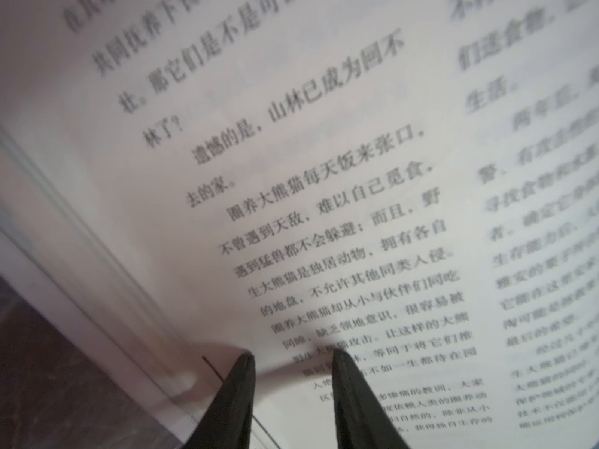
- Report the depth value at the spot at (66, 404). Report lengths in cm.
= 8.4
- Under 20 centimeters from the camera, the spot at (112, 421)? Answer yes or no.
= Yes
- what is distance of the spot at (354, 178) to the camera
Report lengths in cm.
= 6.3
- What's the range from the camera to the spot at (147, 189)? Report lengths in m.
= 0.067
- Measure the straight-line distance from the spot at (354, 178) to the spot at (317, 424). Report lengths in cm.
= 9.9
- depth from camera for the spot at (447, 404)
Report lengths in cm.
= 10.0
